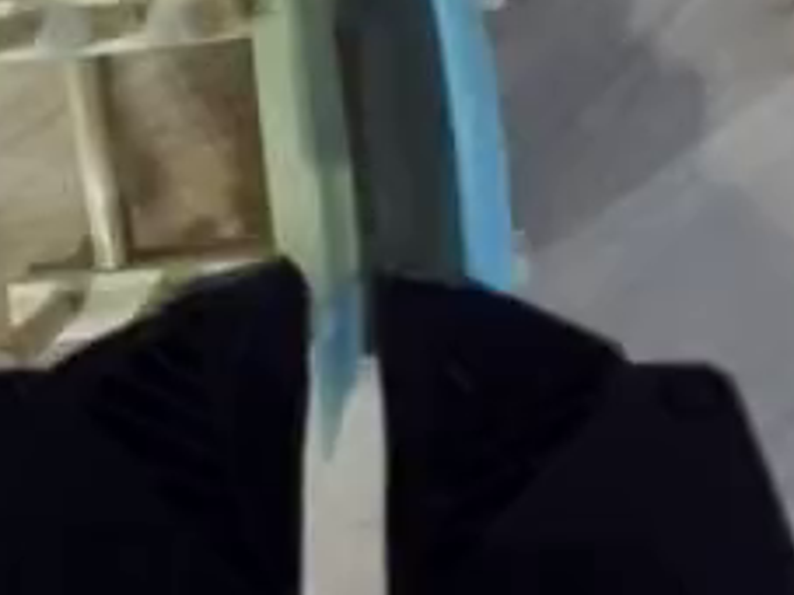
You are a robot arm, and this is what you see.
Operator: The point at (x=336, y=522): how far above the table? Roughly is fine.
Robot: 0.00 m.
